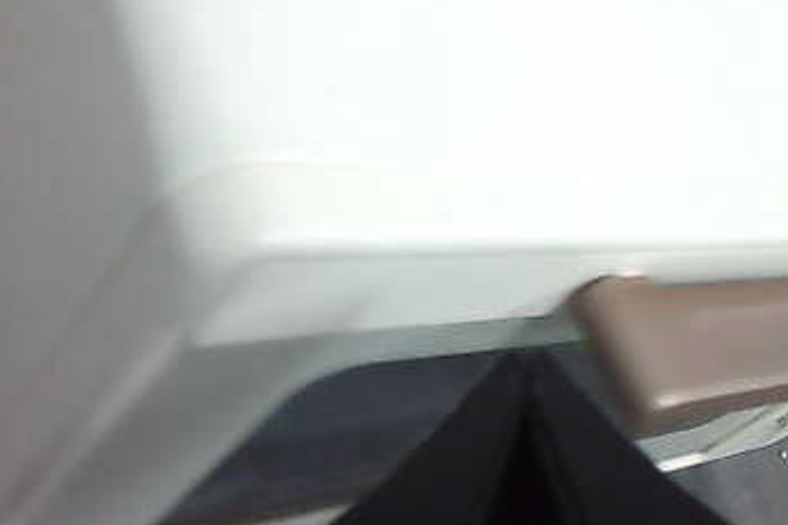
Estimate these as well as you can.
Q1. Verify: TCP axis passes within 40 millimeters of the bar handle near (770, 343).
A1. no

